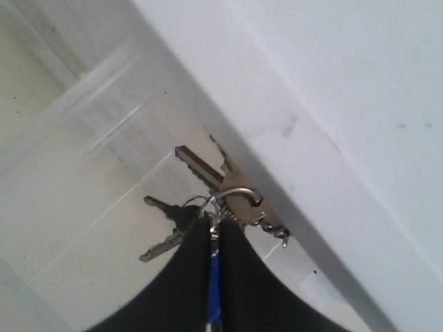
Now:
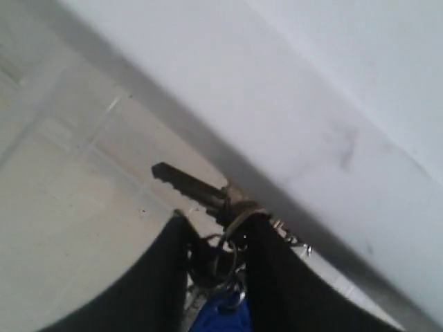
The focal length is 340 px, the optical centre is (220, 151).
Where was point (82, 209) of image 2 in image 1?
[120, 197]
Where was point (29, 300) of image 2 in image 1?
[65, 268]
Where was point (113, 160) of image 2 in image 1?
[151, 159]
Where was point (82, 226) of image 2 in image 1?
[118, 211]
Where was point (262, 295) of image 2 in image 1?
on the gripper
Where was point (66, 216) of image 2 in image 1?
[106, 200]
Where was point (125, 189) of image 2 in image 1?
[158, 185]
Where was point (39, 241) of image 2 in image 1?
[82, 218]
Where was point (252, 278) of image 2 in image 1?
on the gripper
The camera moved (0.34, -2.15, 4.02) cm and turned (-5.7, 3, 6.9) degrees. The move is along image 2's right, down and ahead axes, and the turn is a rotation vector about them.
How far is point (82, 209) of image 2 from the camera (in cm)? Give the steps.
Match in image 1: (120, 197)
Lens distortion: small
Without the rotation = (120, 197) rotated by (5.7, -3, -6.9) degrees = (106, 176)
Parallax in y = 176 − 209 = -33 px
Pixels from centre = 176 − 151 = 25 px
Depth = (focal length × move down − pixels from centre × move ahead) ÷ parallax = (340 × (-2.15) − 25 × 4.02) ÷ (-33) = (-731 − 100.5) ÷ (-33) = -831.5 ÷ (-33) = 25.2 cm
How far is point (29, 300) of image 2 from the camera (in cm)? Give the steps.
Match in image 1: (65, 268)
Lens distortion: small
Without the rotation = (65, 268) rotated by (5.7, -3, -6.9) degrees = (62, 252)
Parallax in y = 252 − 300 = -48 px
Pixels from centre = 252 − 151 = 101 px
Depth = (focal length × move down − pixels from centre × move ahead) ÷ parallax = (340 × (-2.15) − 101 × 4.02) ÷ (-48) = (-731 − 406.02) ÷ (-48) = -1137.02 ÷ (-48) = 23.7 cm
